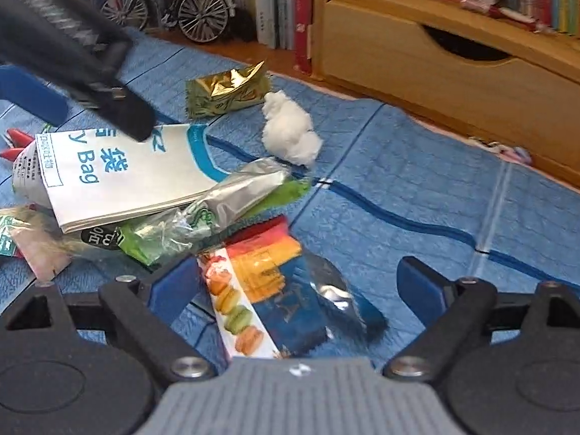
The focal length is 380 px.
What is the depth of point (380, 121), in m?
0.273
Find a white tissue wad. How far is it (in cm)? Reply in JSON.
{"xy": [291, 127], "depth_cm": 24.5}
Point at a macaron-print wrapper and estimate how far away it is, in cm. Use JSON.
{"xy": [265, 291], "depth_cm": 15.4}
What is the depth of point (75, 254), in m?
0.182
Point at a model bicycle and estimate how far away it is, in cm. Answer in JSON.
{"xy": [175, 4], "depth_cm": 39.4}
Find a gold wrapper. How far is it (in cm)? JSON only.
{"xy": [225, 89], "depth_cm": 27.6}
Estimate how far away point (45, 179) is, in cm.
15.8
